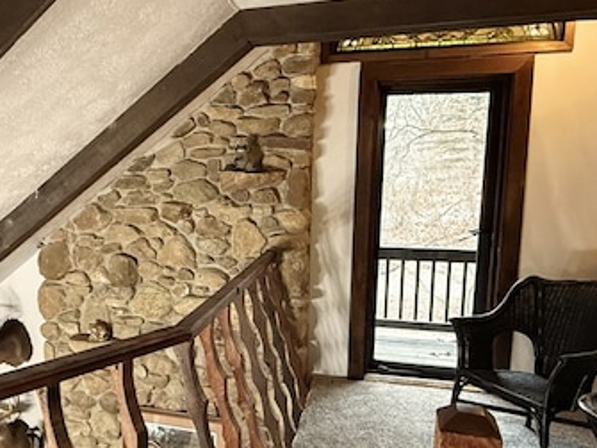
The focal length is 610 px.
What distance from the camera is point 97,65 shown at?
2.22 meters

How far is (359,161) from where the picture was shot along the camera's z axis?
12.4ft

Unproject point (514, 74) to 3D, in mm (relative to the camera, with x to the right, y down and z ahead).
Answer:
(1142, -810, 3615)

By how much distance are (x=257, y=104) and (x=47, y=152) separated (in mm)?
1458

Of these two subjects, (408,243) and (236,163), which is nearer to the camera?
(236,163)

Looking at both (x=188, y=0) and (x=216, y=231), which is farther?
(x=216, y=231)

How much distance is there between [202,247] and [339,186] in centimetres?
94

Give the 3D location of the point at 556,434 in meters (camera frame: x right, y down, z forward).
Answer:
(1.32, 1.11, 3.42)

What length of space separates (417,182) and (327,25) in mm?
2323

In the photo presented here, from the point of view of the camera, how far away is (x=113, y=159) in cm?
289

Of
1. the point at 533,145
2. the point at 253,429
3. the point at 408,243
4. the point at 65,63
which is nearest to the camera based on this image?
the point at 65,63

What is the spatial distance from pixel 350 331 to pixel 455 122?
5.53 ft

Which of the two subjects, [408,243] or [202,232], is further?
[408,243]

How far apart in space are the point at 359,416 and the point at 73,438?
80.6 inches

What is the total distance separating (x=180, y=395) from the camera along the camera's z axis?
3.96 metres

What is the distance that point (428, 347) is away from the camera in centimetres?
529

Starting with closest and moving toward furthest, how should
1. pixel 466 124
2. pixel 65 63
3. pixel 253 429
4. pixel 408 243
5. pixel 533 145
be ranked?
pixel 65 63 → pixel 253 429 → pixel 533 145 → pixel 466 124 → pixel 408 243

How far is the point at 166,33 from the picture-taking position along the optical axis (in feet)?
7.91

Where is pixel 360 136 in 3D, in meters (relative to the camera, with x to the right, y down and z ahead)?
(0.35, -0.52, 3.76)

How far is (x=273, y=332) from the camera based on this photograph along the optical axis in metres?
3.24

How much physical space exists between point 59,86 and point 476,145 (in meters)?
3.15

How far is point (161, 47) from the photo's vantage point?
8.14ft

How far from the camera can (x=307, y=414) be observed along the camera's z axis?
134 inches
